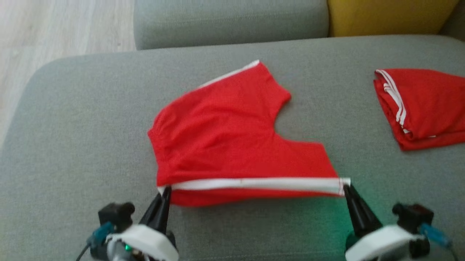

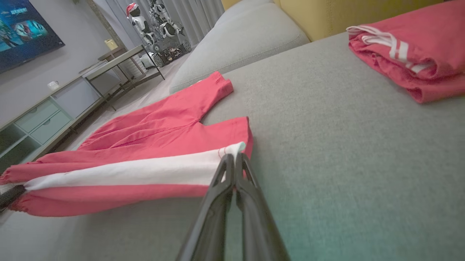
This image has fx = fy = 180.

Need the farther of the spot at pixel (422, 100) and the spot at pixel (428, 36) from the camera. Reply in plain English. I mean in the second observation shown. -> Between the spot at pixel (422, 100) and the spot at pixel (428, 36), the object deeper in the scene is the spot at pixel (428, 36).
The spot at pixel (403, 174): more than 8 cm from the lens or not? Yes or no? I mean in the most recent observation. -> Yes.
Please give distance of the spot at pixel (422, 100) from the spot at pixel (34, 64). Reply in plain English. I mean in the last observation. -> Straight-line distance, the spot at pixel (422, 100) to the spot at pixel (34, 64): 322.2 cm.
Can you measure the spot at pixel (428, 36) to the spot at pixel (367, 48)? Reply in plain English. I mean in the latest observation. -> The actual distance between the spot at pixel (428, 36) and the spot at pixel (367, 48) is close to 6.2 cm.
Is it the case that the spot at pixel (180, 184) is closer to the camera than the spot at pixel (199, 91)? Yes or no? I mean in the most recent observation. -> Yes.
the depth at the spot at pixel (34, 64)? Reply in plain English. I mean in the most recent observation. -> The spot at pixel (34, 64) has a depth from the camera of 196.5 cm.
